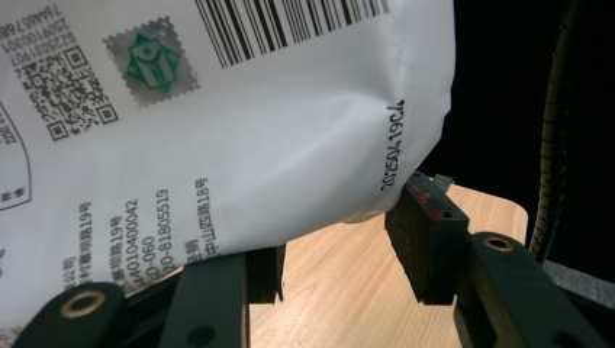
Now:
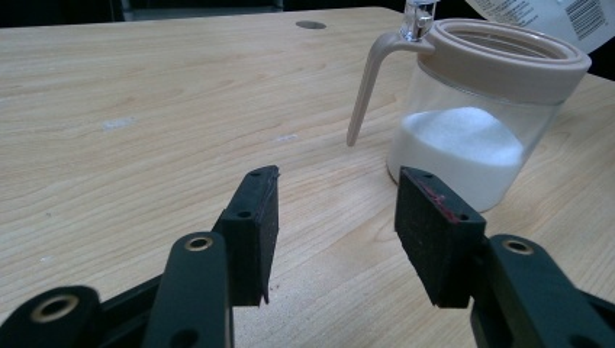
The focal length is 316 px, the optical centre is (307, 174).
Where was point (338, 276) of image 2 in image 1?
out of view
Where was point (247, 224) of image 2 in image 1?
on the gripper
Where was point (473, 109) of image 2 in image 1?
out of view
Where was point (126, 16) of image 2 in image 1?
out of view
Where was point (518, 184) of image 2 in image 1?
out of view
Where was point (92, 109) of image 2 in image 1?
out of view
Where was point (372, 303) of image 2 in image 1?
out of view
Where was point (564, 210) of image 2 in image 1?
out of view
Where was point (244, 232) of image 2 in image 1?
on the gripper
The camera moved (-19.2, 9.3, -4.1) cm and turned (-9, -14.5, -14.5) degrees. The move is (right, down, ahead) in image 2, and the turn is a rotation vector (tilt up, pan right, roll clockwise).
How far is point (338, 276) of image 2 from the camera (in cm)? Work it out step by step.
In image 1: out of view, so can't triangulate
Depth by eye ≈ 15.3 cm
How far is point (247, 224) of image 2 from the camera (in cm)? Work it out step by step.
In image 1: it moves with the camera, so can't triangulate
Depth by eye ≈ 7.3 cm
